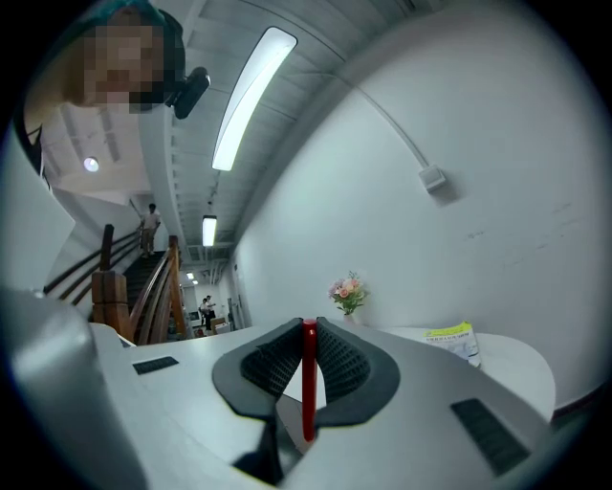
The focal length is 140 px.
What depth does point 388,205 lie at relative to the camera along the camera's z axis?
0.65m

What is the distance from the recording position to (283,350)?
0.08m

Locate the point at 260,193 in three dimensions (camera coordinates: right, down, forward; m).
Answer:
(-0.662, -0.719, 1.934)

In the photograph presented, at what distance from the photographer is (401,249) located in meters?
0.62

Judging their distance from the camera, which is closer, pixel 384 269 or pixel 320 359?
pixel 320 359

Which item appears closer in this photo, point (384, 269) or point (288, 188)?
point (384, 269)

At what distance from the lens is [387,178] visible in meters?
0.64

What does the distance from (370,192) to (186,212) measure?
291.2 centimetres

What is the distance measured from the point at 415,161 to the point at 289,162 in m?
1.15

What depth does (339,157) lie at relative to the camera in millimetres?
864

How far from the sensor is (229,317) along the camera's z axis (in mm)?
3895

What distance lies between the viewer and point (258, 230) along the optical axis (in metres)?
2.01

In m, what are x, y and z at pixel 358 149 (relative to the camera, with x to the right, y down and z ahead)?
(0.306, -0.570, 0.754)

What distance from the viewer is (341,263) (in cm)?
90.1

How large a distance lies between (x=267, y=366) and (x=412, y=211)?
742 millimetres

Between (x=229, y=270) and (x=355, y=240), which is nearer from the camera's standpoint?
(x=355, y=240)

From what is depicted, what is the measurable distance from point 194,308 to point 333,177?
594.9cm

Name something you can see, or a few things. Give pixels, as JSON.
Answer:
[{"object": "marker", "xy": [309, 383]}]
